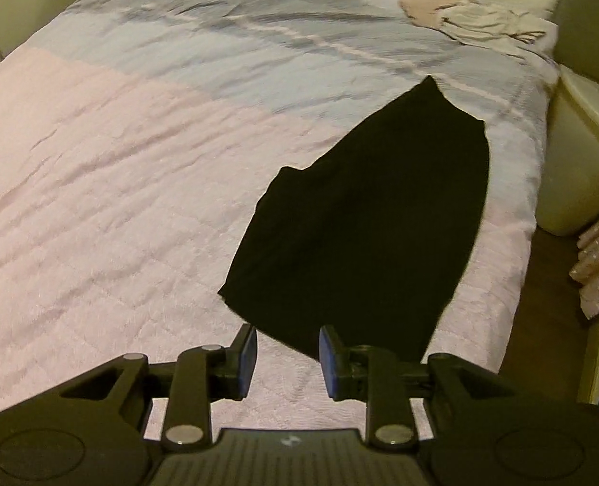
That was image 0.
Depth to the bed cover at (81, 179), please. 47.5 centimeters
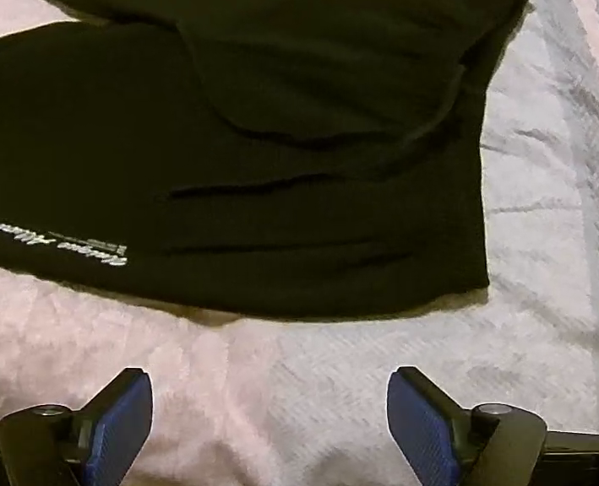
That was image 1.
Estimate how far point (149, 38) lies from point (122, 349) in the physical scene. 26.1 centimeters
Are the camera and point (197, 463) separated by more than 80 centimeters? No
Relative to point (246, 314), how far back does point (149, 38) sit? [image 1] 9.3 centimeters
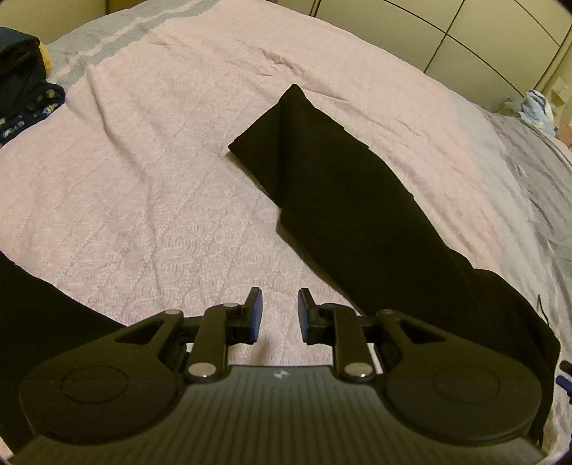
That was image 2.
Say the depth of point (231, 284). 23.5 centimeters
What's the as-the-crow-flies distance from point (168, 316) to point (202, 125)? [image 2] 30.7 centimeters
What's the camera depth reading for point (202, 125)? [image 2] 33.4 centimeters
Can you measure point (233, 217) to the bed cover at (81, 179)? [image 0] 26.2 centimeters
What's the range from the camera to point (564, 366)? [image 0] 91.4 centimeters
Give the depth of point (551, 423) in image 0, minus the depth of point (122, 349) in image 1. -33.9 centimeters
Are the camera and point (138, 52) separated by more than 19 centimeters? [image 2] Yes
